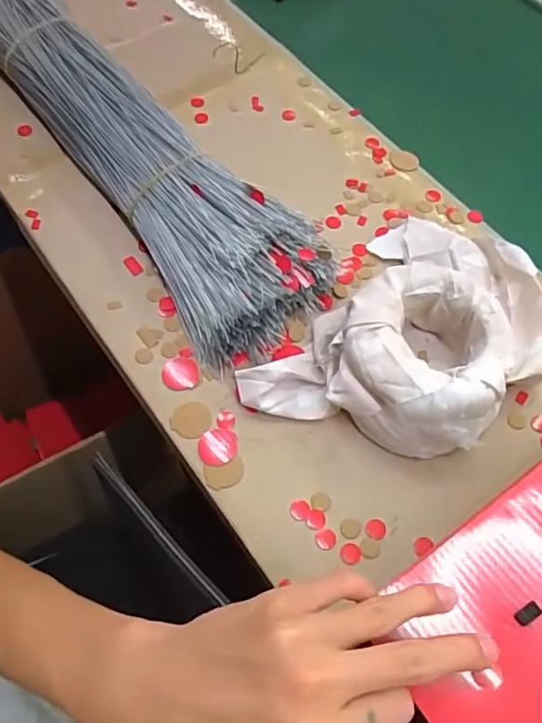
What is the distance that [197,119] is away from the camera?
21.83 inches

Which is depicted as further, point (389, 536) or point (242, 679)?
point (389, 536)

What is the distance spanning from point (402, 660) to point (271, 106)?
517 mm

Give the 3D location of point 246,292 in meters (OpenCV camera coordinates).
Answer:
(-0.018, -0.052, 0.411)

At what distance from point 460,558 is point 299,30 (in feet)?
2.14

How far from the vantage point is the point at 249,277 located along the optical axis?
415 millimetres

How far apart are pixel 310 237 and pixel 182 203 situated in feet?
0.35

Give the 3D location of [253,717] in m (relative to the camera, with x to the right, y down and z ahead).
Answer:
(-0.007, 0.141, 0.205)

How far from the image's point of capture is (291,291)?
420 millimetres

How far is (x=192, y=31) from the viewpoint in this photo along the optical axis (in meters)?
0.62

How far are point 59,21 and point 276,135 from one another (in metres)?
0.24

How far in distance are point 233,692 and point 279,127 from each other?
50.9cm

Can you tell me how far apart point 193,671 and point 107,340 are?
0.27m

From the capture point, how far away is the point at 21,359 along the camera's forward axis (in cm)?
102.6

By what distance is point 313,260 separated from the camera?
0.42 meters

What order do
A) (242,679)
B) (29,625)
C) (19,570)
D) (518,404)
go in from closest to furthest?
(242,679) → (29,625) → (19,570) → (518,404)

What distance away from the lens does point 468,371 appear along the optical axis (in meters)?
0.35

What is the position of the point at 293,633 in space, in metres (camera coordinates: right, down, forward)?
(0.009, 0.112, 0.214)

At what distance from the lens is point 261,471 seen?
1.243ft

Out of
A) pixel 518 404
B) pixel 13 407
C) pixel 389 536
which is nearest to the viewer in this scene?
pixel 389 536

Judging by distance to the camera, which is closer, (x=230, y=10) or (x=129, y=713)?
(x=129, y=713)

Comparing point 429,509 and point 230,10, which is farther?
point 230,10

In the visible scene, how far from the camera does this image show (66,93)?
0.51 metres
